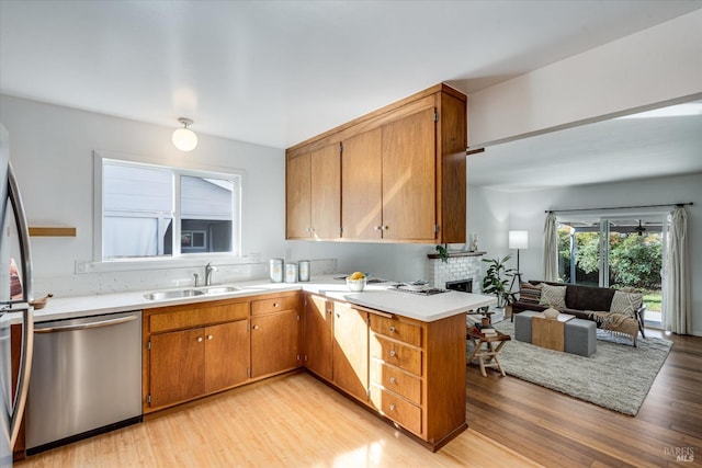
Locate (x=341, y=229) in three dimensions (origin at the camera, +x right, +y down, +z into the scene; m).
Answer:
(-0.09, -0.04, 3.16)

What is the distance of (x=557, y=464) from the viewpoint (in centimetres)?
204

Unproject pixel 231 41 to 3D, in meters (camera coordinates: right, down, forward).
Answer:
(-0.63, -1.02, 1.74)

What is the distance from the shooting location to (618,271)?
589 centimetres

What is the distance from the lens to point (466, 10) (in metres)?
1.46

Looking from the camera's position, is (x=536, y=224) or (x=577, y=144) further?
(x=536, y=224)

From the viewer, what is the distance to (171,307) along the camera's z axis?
2549 mm

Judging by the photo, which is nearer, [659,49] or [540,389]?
[659,49]

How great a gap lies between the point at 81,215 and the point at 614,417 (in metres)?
4.64

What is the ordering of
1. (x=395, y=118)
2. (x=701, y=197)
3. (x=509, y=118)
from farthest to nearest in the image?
(x=701, y=197), (x=395, y=118), (x=509, y=118)

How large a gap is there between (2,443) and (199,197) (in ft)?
8.69

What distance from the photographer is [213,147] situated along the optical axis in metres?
3.39

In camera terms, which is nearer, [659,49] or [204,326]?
[659,49]

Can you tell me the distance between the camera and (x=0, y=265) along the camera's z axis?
3.59 feet

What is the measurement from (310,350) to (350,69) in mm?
2497

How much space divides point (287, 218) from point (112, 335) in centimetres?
204

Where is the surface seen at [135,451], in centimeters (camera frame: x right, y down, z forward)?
(-141, 142, 213)

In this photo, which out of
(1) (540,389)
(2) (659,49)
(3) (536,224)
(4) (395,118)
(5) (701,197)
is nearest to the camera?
(2) (659,49)

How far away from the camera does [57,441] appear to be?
2.15m

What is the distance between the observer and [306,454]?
6.95 ft

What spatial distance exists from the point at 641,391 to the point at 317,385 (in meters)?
3.02

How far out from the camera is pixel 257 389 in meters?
2.98

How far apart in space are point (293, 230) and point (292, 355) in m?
1.36
